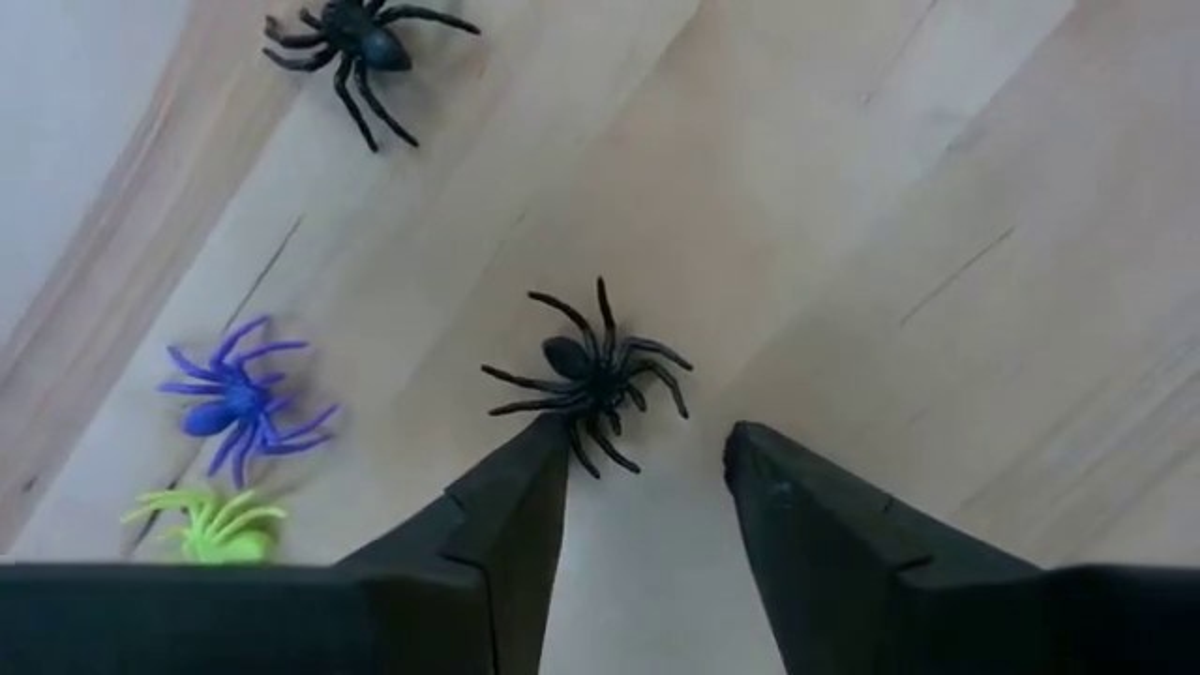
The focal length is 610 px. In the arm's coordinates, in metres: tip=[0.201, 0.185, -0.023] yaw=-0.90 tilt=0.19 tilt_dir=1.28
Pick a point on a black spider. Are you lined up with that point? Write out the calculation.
Black spider: pixel (585, 372)
Spot straight below the gripper: (660, 449)
Offset right in the picture: about -0.014 m
Offset up in the picture: about 0.015 m
Picture right, in the arm's axes = (cos(yaw), sin(yaw)) = (cos(-0.90), sin(-0.90)) = (0.622, -0.783)
Picture up, in the arm's axes = (-sin(yaw), cos(yaw)) = (0.783, 0.622)
Move = offset right * picture right + offset up * picture up = -0.014 * (0.622, -0.783) + 0.015 * (0.783, 0.622) = (0.003, 0.020) m
Goal = tip + move = (0.201, 0.185) + (0.003, 0.020) = (0.204, 0.205) m
Length of the move = sqrt(0.003^2 + 0.020^2) = 0.02022 m
Lined up (within 0.02 m)? 0.02022 >= 0.02, so no
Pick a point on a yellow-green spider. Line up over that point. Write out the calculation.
Yellow-green spider: pixel (207, 522)
Spot straight below the gripper: (660, 449)
Offset right in the picture: about -0.087 m
Offset up in the picture: about -0.016 m
Picture right, in the arm's axes = (cos(yaw), sin(yaw)) = (cos(-0.90), sin(-0.90)) = (0.622, -0.783)
Picture up, in the arm's axes = (-sin(yaw), cos(yaw)) = (0.783, 0.622)
Move = offset right * picture right + offset up * picture up = -0.087 * (0.622, -0.783) + (-0.016) * (0.783, 0.622) = (-0.067, 0.058) m
Goal = tip + move = (0.201, 0.185) + (-0.067, 0.058) = (0.134, 0.243) m
Length of the move = sqrt((-0.067)^2 + 0.058^2) = 0.089 m
Already lined up (within 0.02 m)? 0.089 >= 0.02, so no
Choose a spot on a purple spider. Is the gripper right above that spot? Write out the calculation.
Purple spider: pixel (237, 396)
Spot straight below the gripper: (660, 449)
Offset right in the picture: about -0.077 m
Offset up in the picture: about 0.010 m
Picture right, in the arm's axes = (cos(yaw), sin(yaw)) = (cos(-0.90), sin(-0.90)) = (0.622, -0.783)
Picture up, in the arm's axes = (-sin(yaw), cos(yaw)) = (0.783, 0.622)
Move = offset right * picture right + offset up * picture up = -0.077 * (0.622, -0.783) + 0.010 * (0.783, 0.622) = (-0.040, 0.067) m
Goal = tip + move = (0.201, 0.185) + (-0.040, 0.067) = (0.161, 0.252) m
Length of the move = sqrt((-0.040)^2 + 0.067^2) = 0.078 m
Lined up (within 0.02 m)? 0.078 >= 0.02, so no
